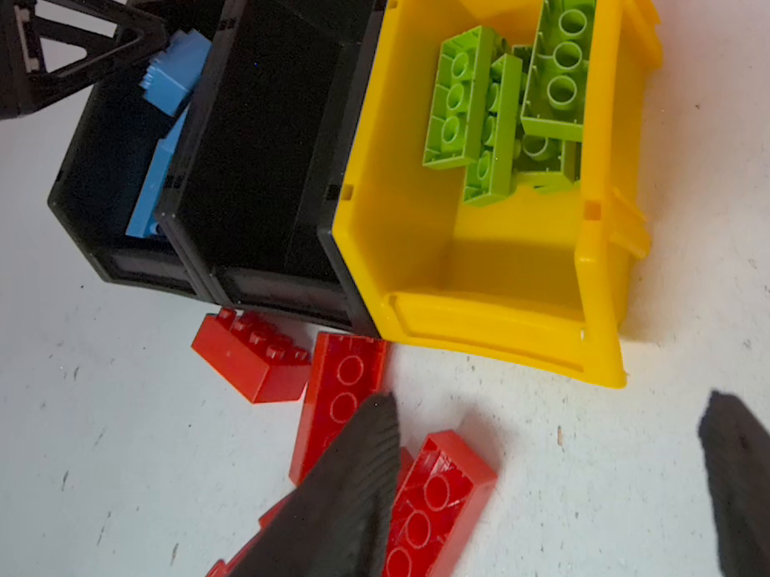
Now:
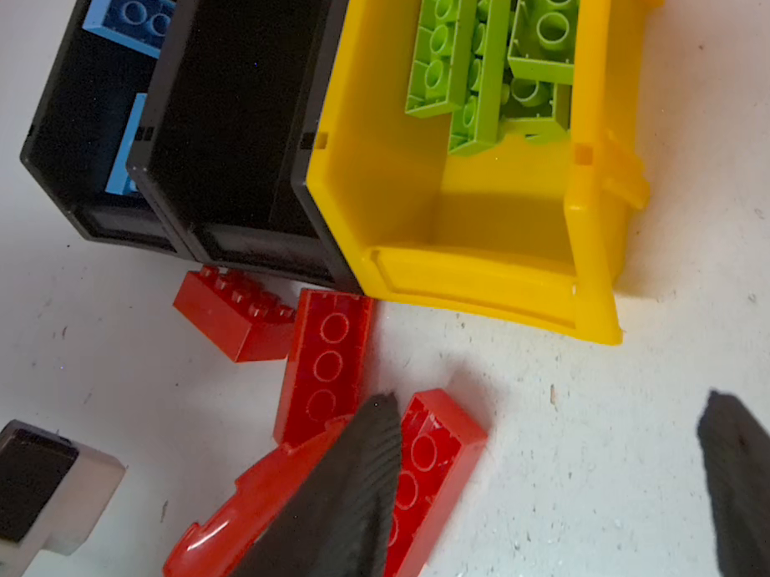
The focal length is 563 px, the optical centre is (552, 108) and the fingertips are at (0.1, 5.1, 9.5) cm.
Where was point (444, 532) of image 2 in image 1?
[455, 572]
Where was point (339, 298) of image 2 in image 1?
[354, 341]
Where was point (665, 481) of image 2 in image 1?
[667, 519]
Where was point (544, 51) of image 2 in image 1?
[553, 111]
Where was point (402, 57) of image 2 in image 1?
[421, 113]
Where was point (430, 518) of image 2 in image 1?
[442, 558]
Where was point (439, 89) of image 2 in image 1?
[455, 144]
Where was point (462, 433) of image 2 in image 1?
[473, 474]
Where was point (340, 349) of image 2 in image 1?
[355, 391]
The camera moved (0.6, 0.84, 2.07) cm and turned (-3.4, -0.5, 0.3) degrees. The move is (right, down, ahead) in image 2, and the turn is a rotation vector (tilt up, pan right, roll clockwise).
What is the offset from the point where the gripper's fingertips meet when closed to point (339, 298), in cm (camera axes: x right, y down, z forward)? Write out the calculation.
Same point in image 1: (354, 341)
Lens distortion: small
Without the rotation = (354, 341) rotated by (3.4, 0.5, -0.3) degrees = (365, 303)
Disparity in x = 365 - 339 = 26 px
Pixels from centre = 365 - 552 = -187 px
Depth = (focal length * move right - pixels from centre * move ahead) / disparity = (563 * 0.6 - (-187) * 2.07) / 26 = (337.8 - (-387.09)) / 26 = 724.89 / 26 = 27.9 cm
Right of the camera ≈ -10.6 cm
Down from the camera ≈ 8.8 cm
From the fingertips = (right, down, depth) - fingertips = (-10.6, 8.8, 27.9) - (0.1, 5.1, 9.5) = (-10.7, 3.7, 18.4) cm
Between the fingers? no
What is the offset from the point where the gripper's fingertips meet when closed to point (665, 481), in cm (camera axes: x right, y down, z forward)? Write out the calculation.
Same point in image 1: (667, 519)
Lens distortion: small, but non-square pixels can throw off triangulation
Depth ≈ 21.6 cm
Right of the camera ≈ 4.3 cm
Down from the camera ≈ 13.4 cm
From the fingertips = (right, down, depth) - fingertips = (4.3, 13.4, 21.6) - (0.1, 5.1, 9.5) = (4.2, 8.3, 12.1) cm
Between the fingers? no
